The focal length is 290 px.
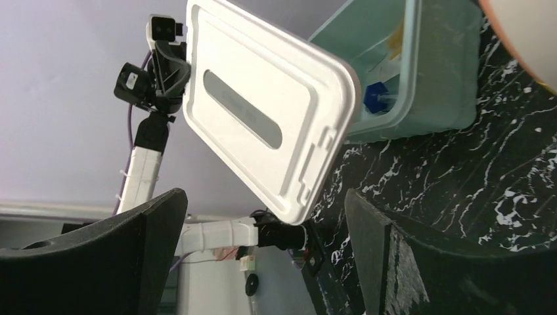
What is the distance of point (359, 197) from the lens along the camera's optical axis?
4.91 inches

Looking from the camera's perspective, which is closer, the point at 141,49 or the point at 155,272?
the point at 155,272

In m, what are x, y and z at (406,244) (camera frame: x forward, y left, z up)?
(0.079, -0.036, -0.024)

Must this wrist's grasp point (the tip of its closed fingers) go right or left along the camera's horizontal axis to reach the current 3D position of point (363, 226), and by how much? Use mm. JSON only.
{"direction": "right", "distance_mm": 43}

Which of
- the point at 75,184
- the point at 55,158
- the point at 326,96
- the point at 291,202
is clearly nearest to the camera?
the point at 326,96

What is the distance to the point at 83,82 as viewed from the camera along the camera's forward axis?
28.37 inches

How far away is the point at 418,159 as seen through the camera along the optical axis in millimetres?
445

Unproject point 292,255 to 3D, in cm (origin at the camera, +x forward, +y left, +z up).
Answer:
(81.9, -3.9, -27.4)

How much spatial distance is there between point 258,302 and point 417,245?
1.088m

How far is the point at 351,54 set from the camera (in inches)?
22.59

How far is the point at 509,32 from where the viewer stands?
137 millimetres

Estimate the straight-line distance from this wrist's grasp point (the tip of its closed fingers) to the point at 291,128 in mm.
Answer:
150

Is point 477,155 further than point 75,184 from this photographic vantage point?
No

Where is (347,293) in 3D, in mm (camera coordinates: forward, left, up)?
(560, -135, -264)

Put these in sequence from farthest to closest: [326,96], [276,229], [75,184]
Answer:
1. [75,184]
2. [276,229]
3. [326,96]

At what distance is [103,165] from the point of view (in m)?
0.854

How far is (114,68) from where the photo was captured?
0.719m

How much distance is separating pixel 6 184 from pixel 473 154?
45.22 inches

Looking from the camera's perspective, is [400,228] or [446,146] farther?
[446,146]

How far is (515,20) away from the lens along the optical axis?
0.431ft

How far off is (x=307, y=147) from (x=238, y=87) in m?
0.128

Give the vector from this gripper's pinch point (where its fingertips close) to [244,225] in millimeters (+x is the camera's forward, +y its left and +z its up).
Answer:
(522, 73, -136)

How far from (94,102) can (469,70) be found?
833mm

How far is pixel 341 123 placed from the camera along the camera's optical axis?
9.51 inches

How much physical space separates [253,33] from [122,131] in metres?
0.669

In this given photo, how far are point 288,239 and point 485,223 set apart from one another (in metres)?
0.440

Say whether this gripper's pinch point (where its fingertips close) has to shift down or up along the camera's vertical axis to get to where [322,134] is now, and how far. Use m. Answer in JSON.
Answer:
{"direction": "up", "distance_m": 0.041}
